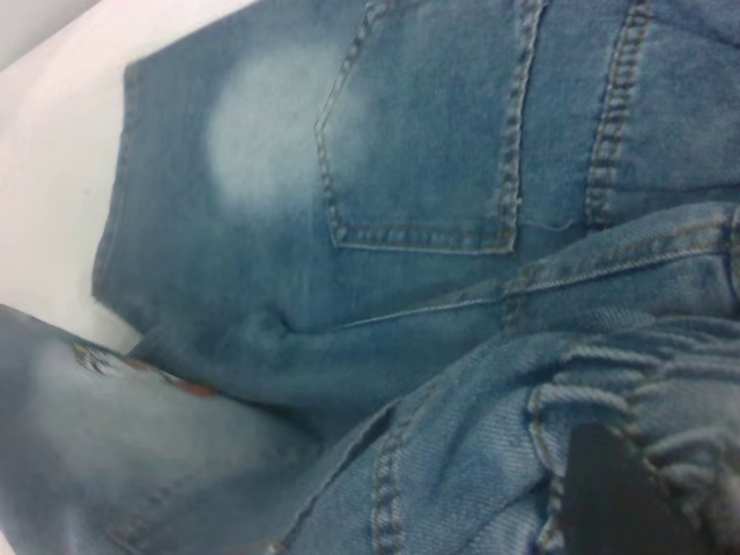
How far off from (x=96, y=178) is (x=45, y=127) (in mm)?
134

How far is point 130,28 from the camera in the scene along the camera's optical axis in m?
0.573

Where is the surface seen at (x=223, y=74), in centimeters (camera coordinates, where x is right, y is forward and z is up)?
(-9.4, 47.4, 14.0)

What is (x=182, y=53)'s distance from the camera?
1.674 feet

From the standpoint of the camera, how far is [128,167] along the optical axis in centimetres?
54.6

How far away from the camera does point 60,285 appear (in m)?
0.603

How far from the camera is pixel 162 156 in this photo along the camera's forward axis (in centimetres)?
51.4

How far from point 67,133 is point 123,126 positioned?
10.7 cm

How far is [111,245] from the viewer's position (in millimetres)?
545

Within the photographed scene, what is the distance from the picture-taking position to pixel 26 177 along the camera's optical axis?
0.687m

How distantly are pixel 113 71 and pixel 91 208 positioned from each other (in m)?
0.115

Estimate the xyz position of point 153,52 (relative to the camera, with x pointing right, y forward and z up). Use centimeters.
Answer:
(-15.8, 53.3, 17.4)

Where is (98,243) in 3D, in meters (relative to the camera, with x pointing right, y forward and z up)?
(-0.210, 0.561, 0.032)

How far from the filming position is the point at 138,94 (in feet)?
1.794

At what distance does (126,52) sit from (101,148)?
0.262ft

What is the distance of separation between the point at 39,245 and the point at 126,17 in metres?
0.218

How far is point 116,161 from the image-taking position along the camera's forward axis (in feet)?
1.835

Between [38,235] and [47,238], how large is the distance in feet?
0.073
